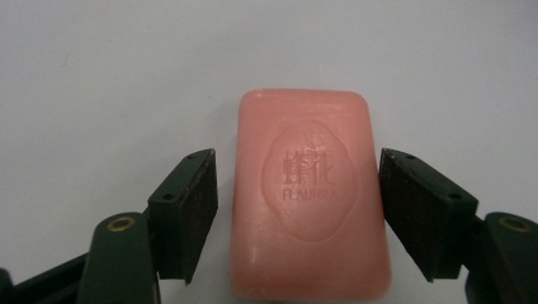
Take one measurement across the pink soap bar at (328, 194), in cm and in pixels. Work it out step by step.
Physical size ~ 4.4 cm
Edge pixels: (235, 194), (380, 194)
Size in the image = 380 - 235 = 145 px
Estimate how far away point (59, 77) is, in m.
0.141
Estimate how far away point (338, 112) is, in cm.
10.1
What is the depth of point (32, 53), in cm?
14.7
